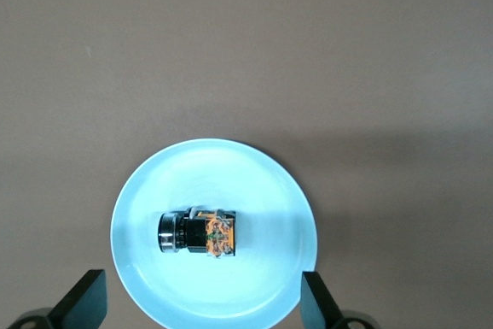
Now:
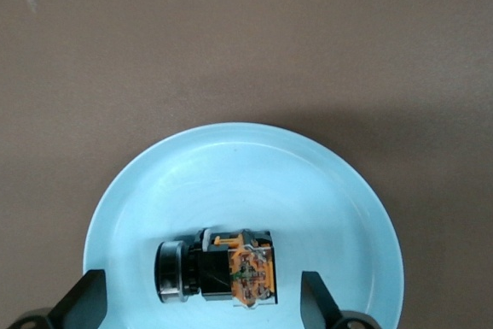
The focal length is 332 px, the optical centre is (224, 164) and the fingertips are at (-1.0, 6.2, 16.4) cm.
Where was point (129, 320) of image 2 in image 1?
[137, 266]
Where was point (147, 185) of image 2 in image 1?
[156, 175]
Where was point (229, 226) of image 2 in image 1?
[208, 206]
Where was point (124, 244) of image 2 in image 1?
[138, 214]
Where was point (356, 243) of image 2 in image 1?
[291, 223]
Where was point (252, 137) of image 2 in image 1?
[228, 149]
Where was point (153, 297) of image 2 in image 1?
[155, 249]
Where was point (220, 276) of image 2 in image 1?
[199, 236]
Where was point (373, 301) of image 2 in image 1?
[299, 263]
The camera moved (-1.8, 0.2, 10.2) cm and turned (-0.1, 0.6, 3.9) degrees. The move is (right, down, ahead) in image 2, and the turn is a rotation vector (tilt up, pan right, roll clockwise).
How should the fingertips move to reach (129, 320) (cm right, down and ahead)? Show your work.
Same point in image 1: (137, 266)
Lens distortion: small
Corrected for the turn = (137, 266) rotated by (0.1, -0.6, -3.9) degrees = (140, 271)
Disparity in y = 271 - 320 = -49 px
Pixels from centre = 271 - 164 = 107 px
Depth = (focal length * move down - pixels from centre * move ahead) / disparity = (332 * 0.2 - 107 * 10.2) / (-49) = (66.4 - 1091.4) / (-49) = -1025 / (-49) = 20.9 cm
Right of the camera = (x - centre x) * depth / focal length = (129 - 224) * 20.9 / 332 = -6.0 cm
Down from the camera = (y - centre y) * depth / focal length = (320 - 164) * 20.9 / 332 = 9.8 cm
Offset = (right, down, depth) - fingertips = (-6.0, 9.8, 20.9) - (-1.0, 6.2, 16.4) = (-5.0, 3.6, 4.5) cm
Would the fingertips close on that exact spot? no
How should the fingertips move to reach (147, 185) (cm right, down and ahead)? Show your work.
Same point in image 1: (156, 175)
Lens distortion: small
Corrected for the turn = (156, 175) rotated by (0.1, -0.6, -3.9) degrees = (153, 179)
Disparity in x = 153 - 147 = 6 px, too small to triangulate
Estimated depth ~ 20.1 cm
Right of the camera = (x - centre x) * depth / focal length = (147 - 224) * 20.1 / 332 = -4.7 cm
Down from the camera = (y - centre y) * depth / focal length = (185 - 164) * 20.1 / 332 = 1.3 cm
Offset = (right, down, depth) - fingertips = (-4.7, 1.3, 20.1) - (-1.0, 6.2, 16.4) = (-3.7, -4.9, 3.7) cm
Would the fingertips close on that exact spot? no
